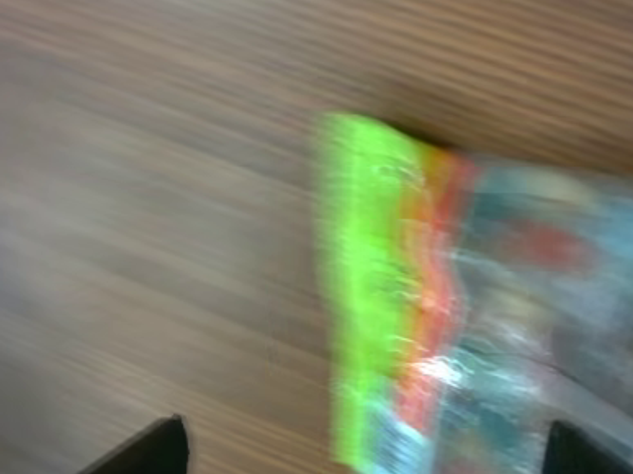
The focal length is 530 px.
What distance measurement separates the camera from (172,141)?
176 mm

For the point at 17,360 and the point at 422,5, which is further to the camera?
the point at 17,360

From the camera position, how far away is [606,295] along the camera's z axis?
14.9 cm

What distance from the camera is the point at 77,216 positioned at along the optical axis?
8.14 inches

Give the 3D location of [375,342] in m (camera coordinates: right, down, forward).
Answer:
(0.021, 0.037, 0.185)

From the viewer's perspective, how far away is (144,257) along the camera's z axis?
0.672 feet

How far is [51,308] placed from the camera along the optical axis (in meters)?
0.238

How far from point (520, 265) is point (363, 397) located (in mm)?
83

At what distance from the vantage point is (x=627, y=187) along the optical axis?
13.3cm

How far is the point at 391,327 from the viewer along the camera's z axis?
0.179 m

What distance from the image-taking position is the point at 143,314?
0.221 metres

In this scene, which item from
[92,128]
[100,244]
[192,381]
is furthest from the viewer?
[192,381]

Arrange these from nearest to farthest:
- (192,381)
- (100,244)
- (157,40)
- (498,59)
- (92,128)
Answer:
1. (498,59)
2. (157,40)
3. (92,128)
4. (100,244)
5. (192,381)

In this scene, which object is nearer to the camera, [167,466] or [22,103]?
[167,466]

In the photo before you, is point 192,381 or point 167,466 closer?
point 167,466

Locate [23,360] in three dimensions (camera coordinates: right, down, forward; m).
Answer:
(-0.140, 0.059, 0.265)

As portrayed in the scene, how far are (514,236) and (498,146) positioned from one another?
0.091ft

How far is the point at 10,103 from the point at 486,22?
0.160 metres

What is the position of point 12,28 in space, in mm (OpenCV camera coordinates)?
(-95, -66, 177)

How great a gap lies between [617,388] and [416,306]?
7.0cm

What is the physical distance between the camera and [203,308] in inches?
8.15

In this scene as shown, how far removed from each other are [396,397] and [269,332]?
5.4 cm
